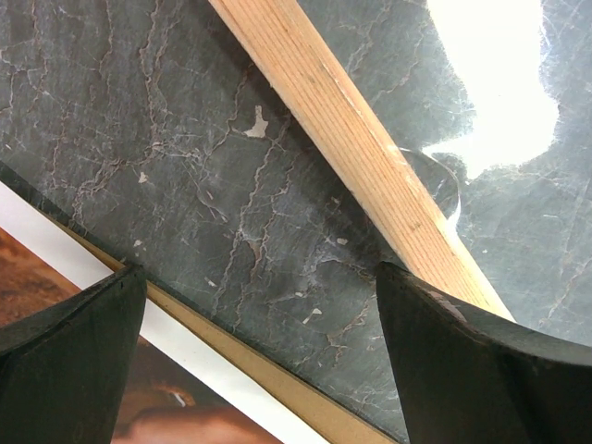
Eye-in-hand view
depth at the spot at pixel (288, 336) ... 6.5 in.
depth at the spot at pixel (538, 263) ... 6.0 in.
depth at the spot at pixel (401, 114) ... 5.3 in.
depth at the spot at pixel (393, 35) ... 5.0 in.
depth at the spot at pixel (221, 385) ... 6.6 in.
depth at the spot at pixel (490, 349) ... 3.1 in.
